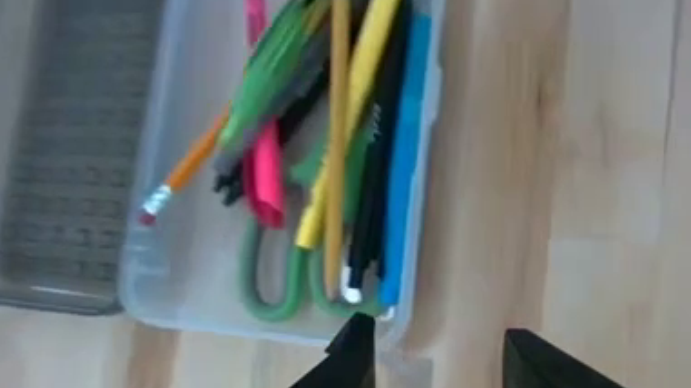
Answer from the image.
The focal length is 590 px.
Prompt: Which gripper side, left or right, should face the pink pen at column 265, row 158 for a sideways push, as the camera sees it?
Response: left

Prompt: Which one, the blue pen at column 407, row 142 or the pink pen at column 265, row 158, is not the rightmost of the two?
Response: the pink pen

Prompt: If a caption for this image read 'the orange pencil at column 200, row 153 is on the left, the blue pen at column 407, row 142 is on the right', would the caption contain an error?
Response: no

